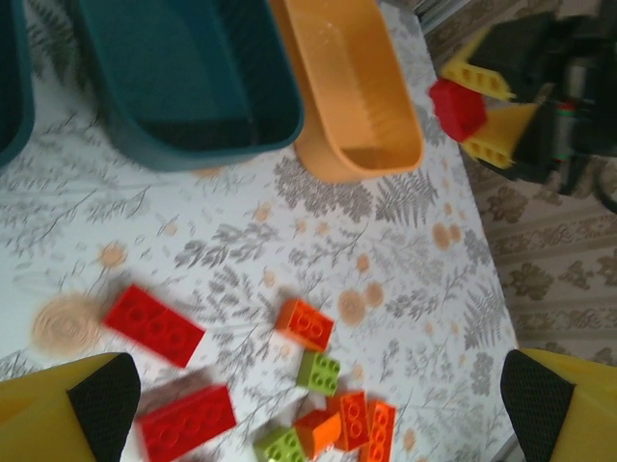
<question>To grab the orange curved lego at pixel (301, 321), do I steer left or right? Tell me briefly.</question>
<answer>Easy: left.</answer>
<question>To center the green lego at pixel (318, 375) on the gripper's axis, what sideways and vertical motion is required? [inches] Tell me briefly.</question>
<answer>Move 0.1 inches to the right and 7.5 inches down.</answer>
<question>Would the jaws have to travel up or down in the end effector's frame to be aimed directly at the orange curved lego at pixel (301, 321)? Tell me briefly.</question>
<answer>Move the gripper down.</answer>
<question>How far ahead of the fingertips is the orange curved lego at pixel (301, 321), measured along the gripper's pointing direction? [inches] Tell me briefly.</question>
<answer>That'd be 8.0 inches.</answer>
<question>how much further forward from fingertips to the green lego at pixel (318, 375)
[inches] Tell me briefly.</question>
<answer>6.9 inches or so.</answer>
